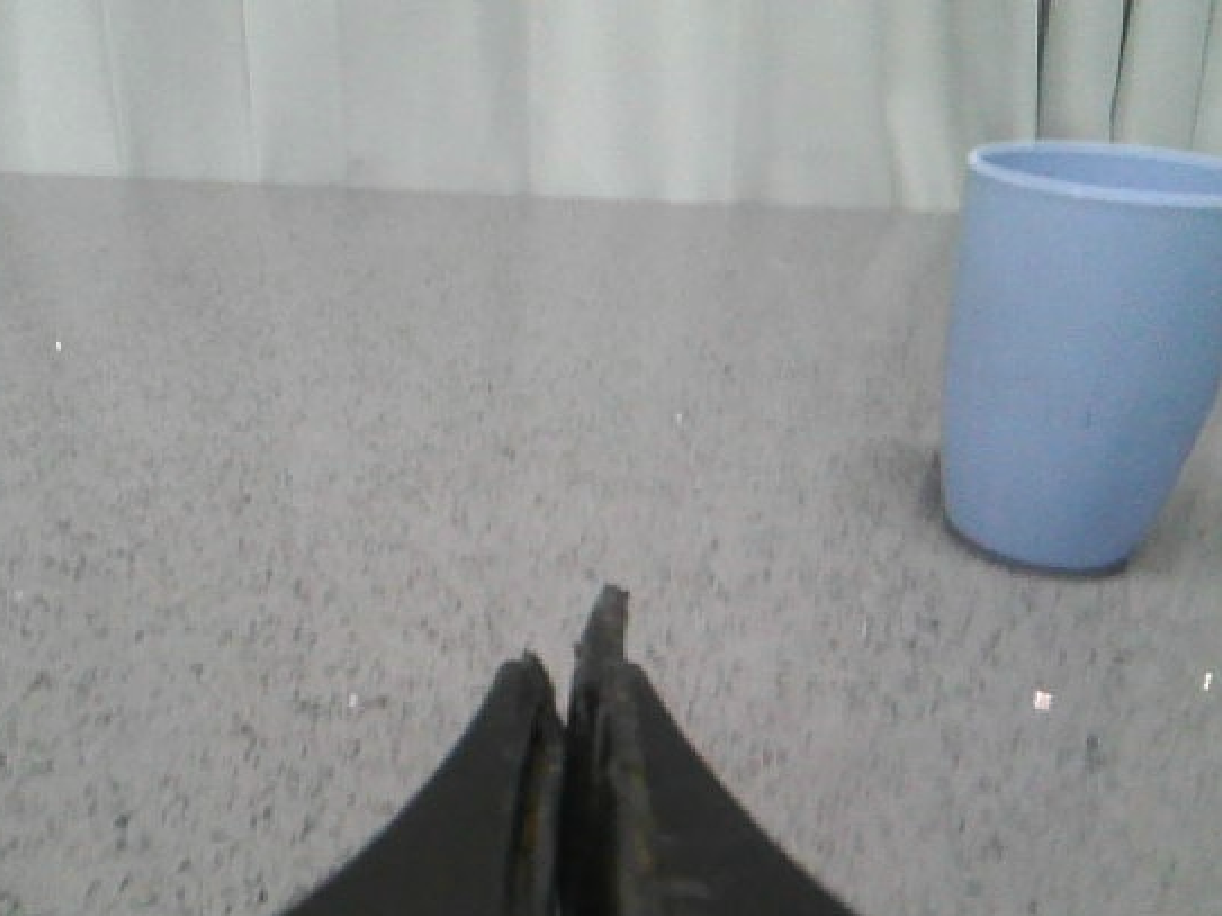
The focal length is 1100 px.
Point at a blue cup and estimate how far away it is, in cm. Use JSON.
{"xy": [1112, 264], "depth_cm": 26.5}
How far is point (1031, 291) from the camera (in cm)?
27.9
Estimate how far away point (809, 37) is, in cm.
71.8
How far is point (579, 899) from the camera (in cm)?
9.8
